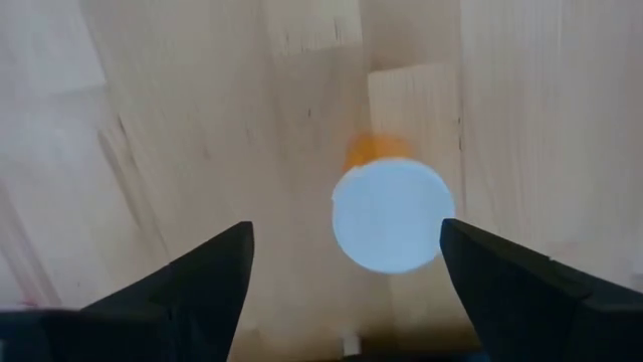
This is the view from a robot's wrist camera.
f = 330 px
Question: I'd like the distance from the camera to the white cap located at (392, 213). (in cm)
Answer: Roughly 11.4 cm

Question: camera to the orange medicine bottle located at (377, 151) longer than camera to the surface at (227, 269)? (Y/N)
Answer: Y

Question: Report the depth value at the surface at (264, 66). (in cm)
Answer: Roughly 16.8 cm

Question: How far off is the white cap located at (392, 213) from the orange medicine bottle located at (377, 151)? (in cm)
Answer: Roughly 6.8 cm

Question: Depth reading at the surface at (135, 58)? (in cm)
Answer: Roughly 17.3 cm

